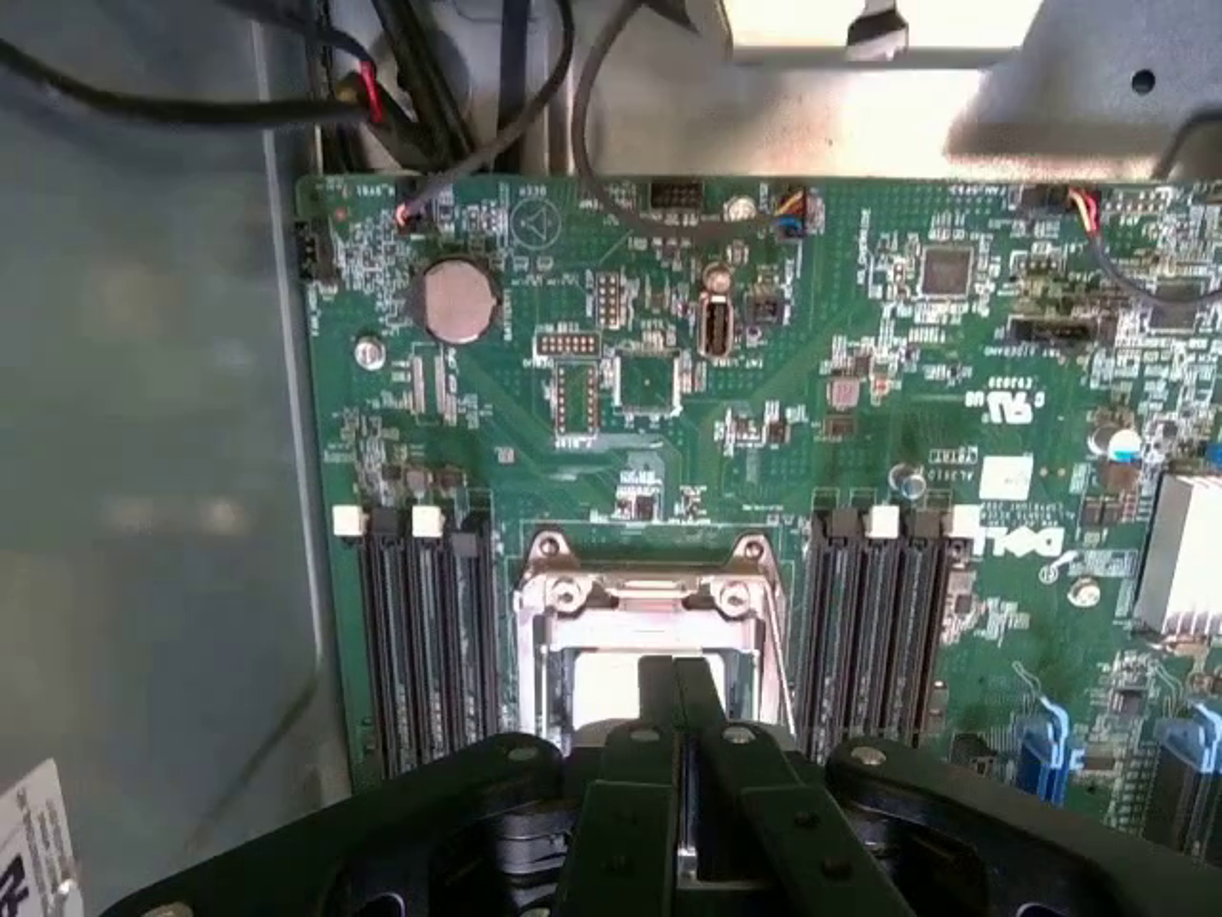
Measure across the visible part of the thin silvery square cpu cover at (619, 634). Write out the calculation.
Real span: about 7.5 cm
Edges: (515, 639), (784, 628)
Span in the image = sqrt((784 - 515)^2 + (639 - 628)^2) = 269 px
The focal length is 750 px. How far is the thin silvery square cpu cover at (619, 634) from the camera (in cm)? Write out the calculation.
Depth = focal length * real span / span in the image = 750 * 7.5 / 269 = 20.9 cm
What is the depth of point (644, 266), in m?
0.19
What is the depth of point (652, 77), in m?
0.19
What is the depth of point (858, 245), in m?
0.18
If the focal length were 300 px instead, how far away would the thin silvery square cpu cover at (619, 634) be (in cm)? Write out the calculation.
Depth = focal length * real span / span in the image = 300 * 7.5 / 269 = 8.4 cm
